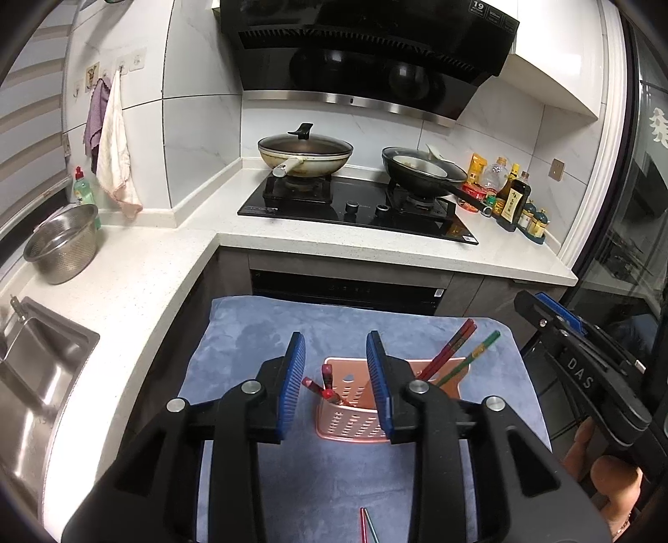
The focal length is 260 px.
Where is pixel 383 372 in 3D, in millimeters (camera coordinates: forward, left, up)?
(90, -18, -38)

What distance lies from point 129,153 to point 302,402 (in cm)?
72.2

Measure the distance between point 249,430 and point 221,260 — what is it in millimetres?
684

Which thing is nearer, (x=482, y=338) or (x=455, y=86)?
(x=482, y=338)

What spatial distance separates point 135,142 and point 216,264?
421 millimetres

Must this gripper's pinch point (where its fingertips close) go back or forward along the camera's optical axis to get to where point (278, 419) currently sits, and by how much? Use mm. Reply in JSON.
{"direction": "back", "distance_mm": 61}

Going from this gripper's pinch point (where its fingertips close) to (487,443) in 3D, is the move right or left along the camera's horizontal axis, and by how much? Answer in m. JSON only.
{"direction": "right", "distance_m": 0.046}

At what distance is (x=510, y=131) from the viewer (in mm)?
897

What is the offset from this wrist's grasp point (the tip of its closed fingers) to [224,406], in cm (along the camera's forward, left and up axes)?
(-6.0, 3.6, -0.9)

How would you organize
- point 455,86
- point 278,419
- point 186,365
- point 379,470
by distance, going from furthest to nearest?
point 455,86 > point 186,365 > point 379,470 > point 278,419

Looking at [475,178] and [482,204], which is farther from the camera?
[475,178]

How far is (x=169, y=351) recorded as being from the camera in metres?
0.426

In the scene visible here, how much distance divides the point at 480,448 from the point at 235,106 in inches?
45.28

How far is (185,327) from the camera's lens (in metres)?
0.507

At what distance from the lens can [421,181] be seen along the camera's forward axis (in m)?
0.746

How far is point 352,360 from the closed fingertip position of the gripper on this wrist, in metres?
0.161

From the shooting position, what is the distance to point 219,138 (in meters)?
0.783

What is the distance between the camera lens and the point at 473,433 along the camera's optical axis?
6.5cm

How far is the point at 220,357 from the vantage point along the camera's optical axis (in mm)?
404

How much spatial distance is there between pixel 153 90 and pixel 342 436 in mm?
799

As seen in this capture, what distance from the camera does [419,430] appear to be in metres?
0.064

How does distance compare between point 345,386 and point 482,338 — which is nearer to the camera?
point 345,386

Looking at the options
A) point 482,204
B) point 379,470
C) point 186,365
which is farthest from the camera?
point 482,204

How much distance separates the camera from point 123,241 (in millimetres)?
531

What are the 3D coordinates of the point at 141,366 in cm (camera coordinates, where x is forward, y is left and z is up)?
(31.1, 31.4, -15.5)

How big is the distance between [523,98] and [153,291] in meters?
1.596

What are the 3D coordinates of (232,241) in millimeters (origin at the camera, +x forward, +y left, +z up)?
(627, 265, 77)
